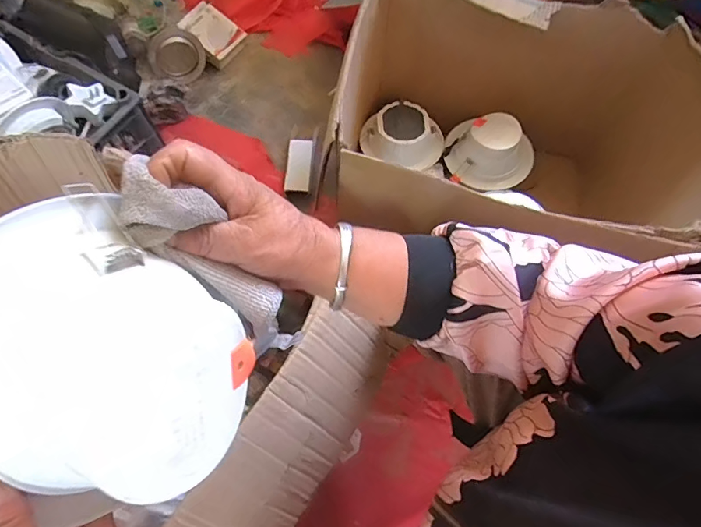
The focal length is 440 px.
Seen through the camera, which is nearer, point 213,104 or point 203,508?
point 203,508

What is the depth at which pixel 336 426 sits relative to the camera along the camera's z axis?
0.515 metres

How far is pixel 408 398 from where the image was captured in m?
0.799

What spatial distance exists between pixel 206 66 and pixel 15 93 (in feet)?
1.873

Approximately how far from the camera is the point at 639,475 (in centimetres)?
19.1

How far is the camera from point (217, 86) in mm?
1124

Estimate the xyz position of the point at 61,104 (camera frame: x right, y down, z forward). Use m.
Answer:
(-0.450, -0.246, 0.676)

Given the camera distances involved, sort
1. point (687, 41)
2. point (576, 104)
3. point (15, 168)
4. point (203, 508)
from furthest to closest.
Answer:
point (576, 104) > point (687, 41) > point (15, 168) > point (203, 508)

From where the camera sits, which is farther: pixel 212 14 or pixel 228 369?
pixel 212 14

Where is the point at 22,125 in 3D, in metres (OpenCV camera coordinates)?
(-0.476, -0.200, 0.633)

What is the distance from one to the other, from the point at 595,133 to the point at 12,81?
105.3 centimetres

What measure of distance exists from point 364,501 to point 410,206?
50.2 centimetres

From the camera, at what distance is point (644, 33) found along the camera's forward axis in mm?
735

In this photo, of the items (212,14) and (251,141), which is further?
(212,14)

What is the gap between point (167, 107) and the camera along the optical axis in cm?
101.0

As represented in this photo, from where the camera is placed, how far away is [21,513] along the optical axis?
20.9 centimetres

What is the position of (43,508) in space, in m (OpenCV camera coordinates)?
(-0.162, 0.129, 0.230)

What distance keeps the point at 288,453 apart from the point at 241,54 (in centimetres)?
104.0

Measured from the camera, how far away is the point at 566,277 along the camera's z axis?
1.006ft

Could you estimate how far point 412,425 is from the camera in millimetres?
782

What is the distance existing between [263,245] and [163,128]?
0.927 m

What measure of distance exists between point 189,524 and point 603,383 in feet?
1.258

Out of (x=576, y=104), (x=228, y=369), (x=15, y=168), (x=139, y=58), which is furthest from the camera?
(x=139, y=58)
